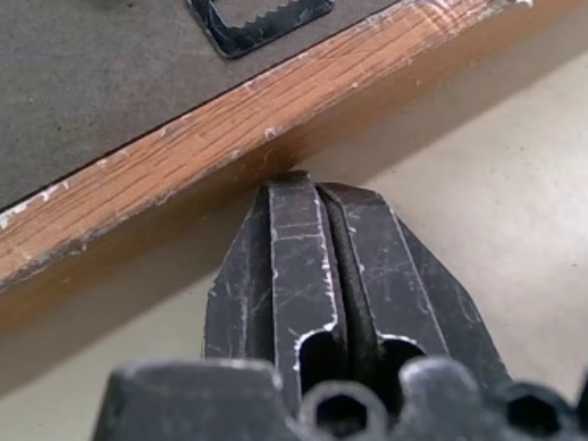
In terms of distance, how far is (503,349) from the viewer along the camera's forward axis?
109mm

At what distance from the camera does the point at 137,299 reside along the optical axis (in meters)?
0.107

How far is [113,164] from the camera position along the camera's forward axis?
3.52 inches

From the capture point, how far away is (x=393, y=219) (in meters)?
0.087

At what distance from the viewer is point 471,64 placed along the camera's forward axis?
0.115 meters

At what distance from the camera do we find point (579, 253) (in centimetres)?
11.4

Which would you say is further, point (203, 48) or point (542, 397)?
point (203, 48)

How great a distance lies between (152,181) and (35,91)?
0.083 feet

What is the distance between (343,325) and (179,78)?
1.92 inches

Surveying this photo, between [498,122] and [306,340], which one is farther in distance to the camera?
[498,122]

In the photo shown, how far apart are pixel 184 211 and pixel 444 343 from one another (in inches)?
1.90

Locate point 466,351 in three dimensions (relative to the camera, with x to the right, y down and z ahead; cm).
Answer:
(1.8, 1.4, 6.7)

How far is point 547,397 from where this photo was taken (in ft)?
0.194

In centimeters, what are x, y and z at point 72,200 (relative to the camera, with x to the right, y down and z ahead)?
(-3.2, -0.3, 8.8)

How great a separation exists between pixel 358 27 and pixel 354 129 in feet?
0.064

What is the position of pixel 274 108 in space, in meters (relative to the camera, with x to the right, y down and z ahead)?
(-0.003, -0.017, 0.092)

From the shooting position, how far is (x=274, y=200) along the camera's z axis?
91 mm

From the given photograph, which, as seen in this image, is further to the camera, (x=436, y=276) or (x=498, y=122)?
(x=498, y=122)

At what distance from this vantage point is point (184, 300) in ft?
0.344

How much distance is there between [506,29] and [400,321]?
6.6 cm

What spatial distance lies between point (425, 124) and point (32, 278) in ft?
0.242
